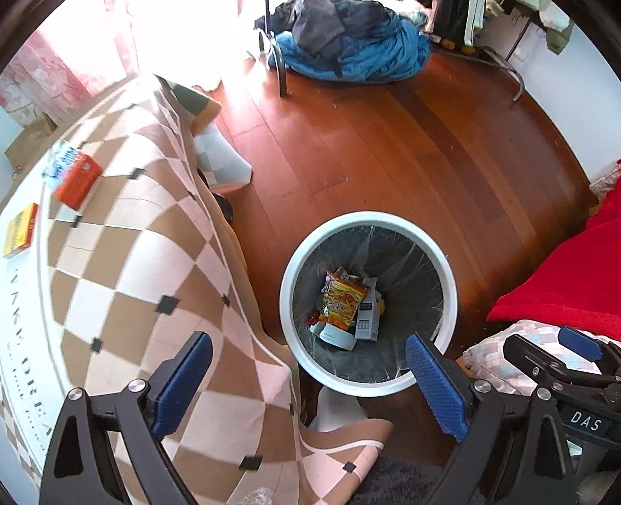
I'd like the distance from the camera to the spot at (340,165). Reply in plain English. The camera is separated from the spot at (340,165) by 681 millimetres.
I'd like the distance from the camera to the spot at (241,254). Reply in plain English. The camera is separated from the spot at (241,254) by 368 millimetres.
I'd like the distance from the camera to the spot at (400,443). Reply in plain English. The camera is separated from the spot at (400,443) by 486 millimetres.
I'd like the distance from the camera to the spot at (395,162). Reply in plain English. The camera is separated from the spot at (395,162) by 691 millimetres.
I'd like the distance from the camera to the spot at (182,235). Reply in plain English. The camera is separated from the spot at (182,235) by 180 millimetres.
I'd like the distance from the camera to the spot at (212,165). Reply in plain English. The camera is separated from the spot at (212,165) by 527 millimetres.
